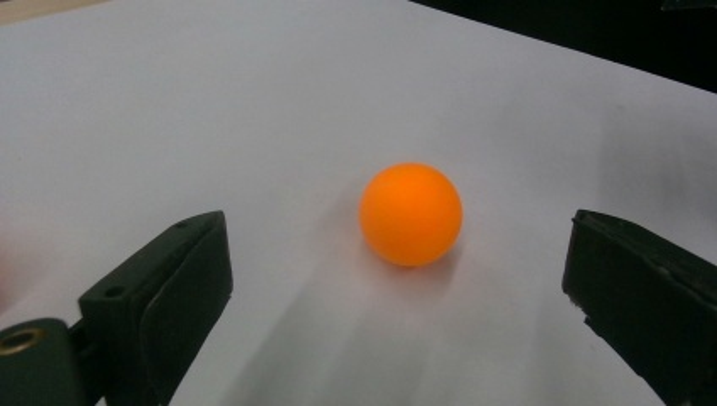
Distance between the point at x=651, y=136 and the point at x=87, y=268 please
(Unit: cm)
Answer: Best guess: 33.1 cm.
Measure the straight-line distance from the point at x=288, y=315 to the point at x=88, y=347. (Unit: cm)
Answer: Best guess: 8.1 cm.
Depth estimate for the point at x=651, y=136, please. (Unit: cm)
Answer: Depth: 25.0 cm.
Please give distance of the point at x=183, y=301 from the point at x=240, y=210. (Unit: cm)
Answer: I get 9.6 cm.
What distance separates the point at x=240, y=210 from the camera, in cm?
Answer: The camera is 16.3 cm from the point at x=240, y=210.
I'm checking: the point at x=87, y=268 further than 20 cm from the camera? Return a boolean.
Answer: false
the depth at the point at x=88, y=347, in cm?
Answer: Around 5.6 cm.
